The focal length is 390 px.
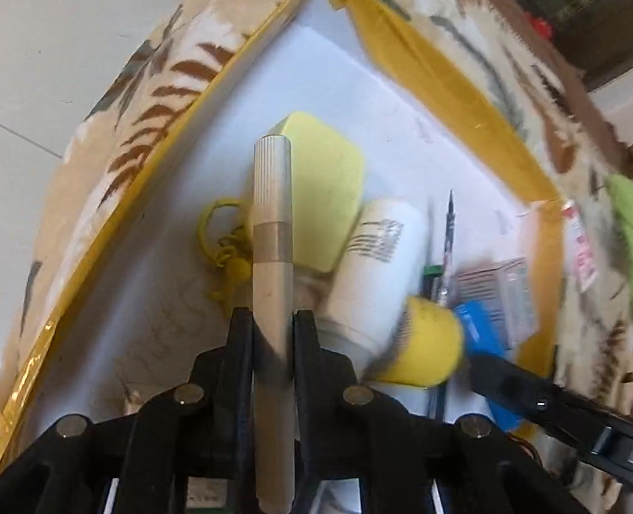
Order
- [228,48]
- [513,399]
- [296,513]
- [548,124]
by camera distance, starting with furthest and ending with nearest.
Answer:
[548,124] > [228,48] > [513,399] > [296,513]

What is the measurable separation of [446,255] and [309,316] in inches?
4.85

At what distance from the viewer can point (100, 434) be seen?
0.07 metres

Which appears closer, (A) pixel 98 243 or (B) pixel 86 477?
(B) pixel 86 477

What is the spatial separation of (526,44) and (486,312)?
44.4cm

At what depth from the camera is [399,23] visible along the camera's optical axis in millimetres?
178

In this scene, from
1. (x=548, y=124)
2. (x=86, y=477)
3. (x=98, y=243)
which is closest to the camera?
(x=86, y=477)

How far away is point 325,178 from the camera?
0.503ft

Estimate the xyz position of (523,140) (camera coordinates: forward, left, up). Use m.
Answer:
(0.307, -0.193, 0.100)

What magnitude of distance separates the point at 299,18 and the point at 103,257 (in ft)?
0.56

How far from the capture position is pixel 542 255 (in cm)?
23.7

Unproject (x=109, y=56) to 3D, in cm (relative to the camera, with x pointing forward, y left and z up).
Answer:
(53.7, 35.6, 34.4)

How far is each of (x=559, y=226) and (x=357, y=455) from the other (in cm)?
23.8

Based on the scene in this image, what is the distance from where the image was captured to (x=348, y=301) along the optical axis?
0.13 m

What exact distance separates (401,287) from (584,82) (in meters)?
1.26

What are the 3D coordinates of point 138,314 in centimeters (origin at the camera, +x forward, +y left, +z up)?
(12.7, 6.3, -2.2)

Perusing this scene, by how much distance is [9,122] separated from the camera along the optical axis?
42.7 centimetres

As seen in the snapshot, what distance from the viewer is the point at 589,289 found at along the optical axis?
36.9cm

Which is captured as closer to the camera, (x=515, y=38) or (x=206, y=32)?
(x=206, y=32)

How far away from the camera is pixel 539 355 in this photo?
0.667ft

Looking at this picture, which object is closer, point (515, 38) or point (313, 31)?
point (313, 31)

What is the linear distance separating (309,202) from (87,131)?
0.19m

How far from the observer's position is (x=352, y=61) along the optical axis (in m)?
0.20
